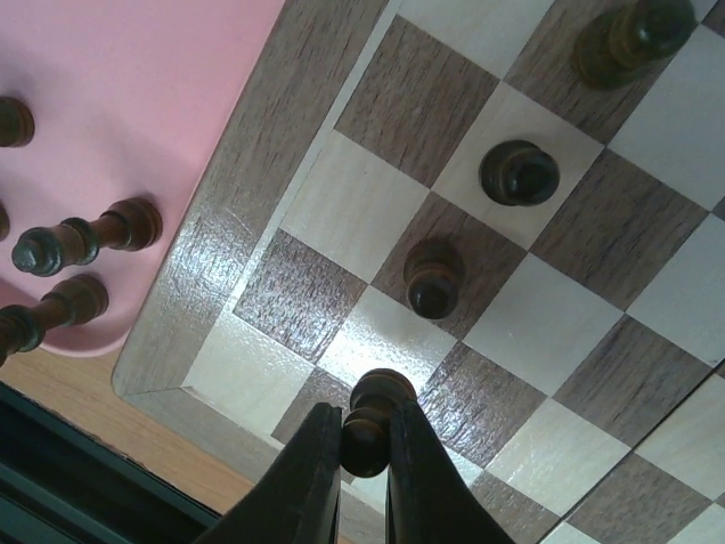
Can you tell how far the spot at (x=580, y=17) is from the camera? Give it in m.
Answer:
0.100 m
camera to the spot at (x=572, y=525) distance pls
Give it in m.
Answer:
0.136 m
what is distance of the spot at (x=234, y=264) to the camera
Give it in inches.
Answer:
5.1 in
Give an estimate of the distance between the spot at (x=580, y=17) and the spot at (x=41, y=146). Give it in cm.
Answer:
16.9 cm
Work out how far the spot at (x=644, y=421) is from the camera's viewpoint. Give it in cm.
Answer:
12.3 cm
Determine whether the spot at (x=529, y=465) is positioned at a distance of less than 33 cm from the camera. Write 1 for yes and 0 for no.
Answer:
1
